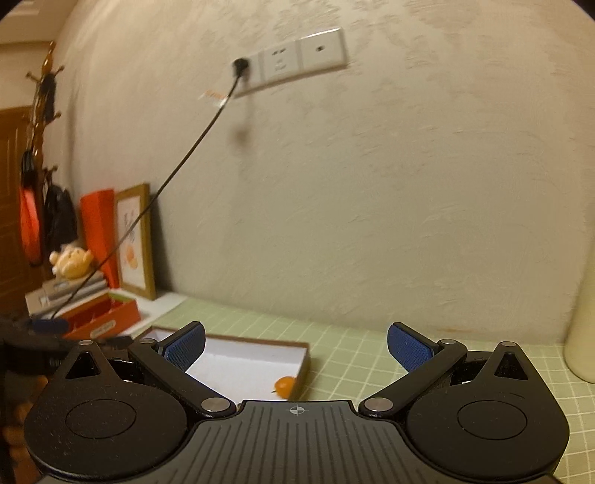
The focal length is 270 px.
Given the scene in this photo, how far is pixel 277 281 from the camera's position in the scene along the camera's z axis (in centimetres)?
60.6

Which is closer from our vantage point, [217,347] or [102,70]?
[217,347]

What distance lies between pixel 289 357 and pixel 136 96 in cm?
89.9

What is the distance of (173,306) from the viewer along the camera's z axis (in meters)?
0.695

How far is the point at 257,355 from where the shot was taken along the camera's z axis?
0.442 metres

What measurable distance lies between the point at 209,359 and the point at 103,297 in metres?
0.465

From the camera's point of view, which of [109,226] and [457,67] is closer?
[457,67]

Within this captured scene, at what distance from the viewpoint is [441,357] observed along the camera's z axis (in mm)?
77

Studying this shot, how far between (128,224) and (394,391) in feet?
3.022

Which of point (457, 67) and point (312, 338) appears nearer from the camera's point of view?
point (457, 67)

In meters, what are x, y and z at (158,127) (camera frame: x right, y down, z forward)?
(-0.401, -0.373, 0.665)

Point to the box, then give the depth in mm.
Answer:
[297, 347], 416 mm

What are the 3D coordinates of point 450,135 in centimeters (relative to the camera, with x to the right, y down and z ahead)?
(24.3, -19.4, 36.5)

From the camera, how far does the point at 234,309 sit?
2.080ft

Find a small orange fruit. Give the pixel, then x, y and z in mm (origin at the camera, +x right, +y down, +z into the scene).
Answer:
(285, 385), at (-18, 176, 353)

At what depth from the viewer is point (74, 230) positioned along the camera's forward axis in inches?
41.78

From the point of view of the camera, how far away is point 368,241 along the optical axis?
48.6 cm

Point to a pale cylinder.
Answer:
(584, 315)

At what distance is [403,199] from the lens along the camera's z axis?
1.429 ft

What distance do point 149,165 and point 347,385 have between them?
2.567ft
